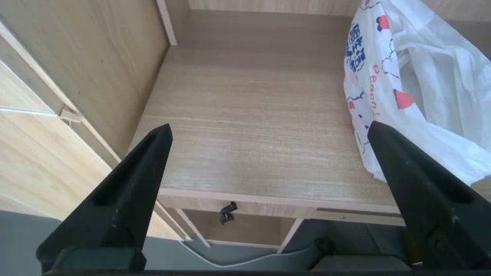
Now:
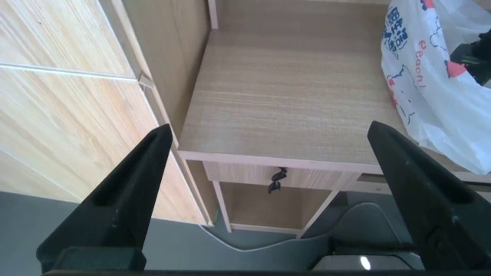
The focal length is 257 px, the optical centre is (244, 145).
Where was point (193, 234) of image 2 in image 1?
[173, 249]
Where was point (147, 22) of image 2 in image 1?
[65, 53]
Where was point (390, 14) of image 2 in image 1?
[352, 31]
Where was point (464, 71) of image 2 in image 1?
[412, 103]
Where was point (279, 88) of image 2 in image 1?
[233, 112]
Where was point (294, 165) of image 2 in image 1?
[242, 199]
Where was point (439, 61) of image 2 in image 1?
[389, 89]
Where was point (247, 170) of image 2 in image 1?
[198, 200]
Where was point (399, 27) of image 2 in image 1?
[358, 47]
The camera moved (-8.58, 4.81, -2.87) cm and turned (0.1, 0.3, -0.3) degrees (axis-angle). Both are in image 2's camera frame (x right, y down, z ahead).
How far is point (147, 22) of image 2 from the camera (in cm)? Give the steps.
Same point in image 1: (65, 53)
Lens distortion: small
Corrected for the turn = (65, 53) rotated by (-0.1, -0.3, 0.3) degrees = (64, 52)
Parallax in x = 64 - 147 = -83 px
Pixels from centre = 64 - 244 = -180 px
Depth = (focal length * move right - pixels from centre * move ahead) / parallax = (257 * (-8.58) - (-180) * (-2.87)) / (-83) = (-2205.06 - 516.6) / (-83) = -2721.66 / (-83) = 32.8 cm
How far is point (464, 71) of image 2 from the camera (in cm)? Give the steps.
Same point in image 1: (412, 103)
Lens distortion: small
Corrected for the turn = (412, 103) rotated by (-0.1, -0.3, 0.3) degrees = (410, 104)
Parallax in x = 410 - 464 = -54 px
Pixels from centre = 410 - 244 = 166 px
Depth = (focal length * move right - pixels from centre * move ahead) / parallax = (257 * (-8.58) - 166 * (-2.87)) / (-54) = (-2205.06 - (-476.42)) / (-54) = -1728.64 / (-54) = 32.0 cm
